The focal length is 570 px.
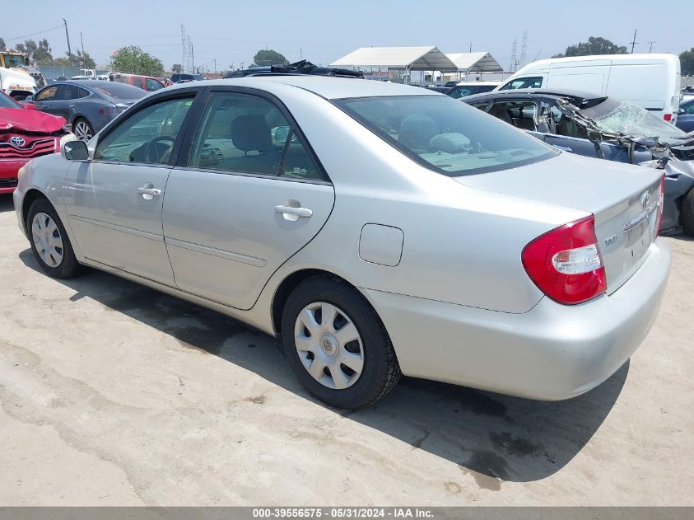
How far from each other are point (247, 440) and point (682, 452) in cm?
205

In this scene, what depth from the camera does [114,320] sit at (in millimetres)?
4000

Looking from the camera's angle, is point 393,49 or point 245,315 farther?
point 393,49

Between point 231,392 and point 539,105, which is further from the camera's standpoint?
point 539,105

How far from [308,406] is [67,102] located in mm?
12124

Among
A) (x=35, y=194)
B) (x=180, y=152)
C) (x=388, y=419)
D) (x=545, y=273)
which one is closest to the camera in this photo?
(x=545, y=273)

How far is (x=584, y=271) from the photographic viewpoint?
89.0 inches

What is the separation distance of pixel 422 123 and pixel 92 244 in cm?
259

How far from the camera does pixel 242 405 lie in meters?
3.00

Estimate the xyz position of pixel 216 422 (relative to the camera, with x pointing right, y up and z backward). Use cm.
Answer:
(-66, -82, -285)

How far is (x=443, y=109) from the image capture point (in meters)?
3.41

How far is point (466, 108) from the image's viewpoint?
3627 mm

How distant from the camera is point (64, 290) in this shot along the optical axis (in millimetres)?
4539

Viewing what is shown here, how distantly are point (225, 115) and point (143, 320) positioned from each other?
1611mm

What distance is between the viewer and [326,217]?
270 centimetres

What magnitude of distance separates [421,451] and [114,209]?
101 inches

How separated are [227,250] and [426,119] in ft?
4.31

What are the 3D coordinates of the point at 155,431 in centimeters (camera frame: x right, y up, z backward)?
(-94, -84, -278)

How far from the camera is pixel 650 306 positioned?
8.58ft

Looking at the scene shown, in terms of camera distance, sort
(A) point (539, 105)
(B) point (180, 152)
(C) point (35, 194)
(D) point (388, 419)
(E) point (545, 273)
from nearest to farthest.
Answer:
1. (E) point (545, 273)
2. (D) point (388, 419)
3. (B) point (180, 152)
4. (C) point (35, 194)
5. (A) point (539, 105)

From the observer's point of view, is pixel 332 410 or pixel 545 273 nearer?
pixel 545 273

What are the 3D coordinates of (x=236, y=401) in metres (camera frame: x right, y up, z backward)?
(-0.59, -0.76, -3.04)

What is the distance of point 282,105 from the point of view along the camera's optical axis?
3.05 metres
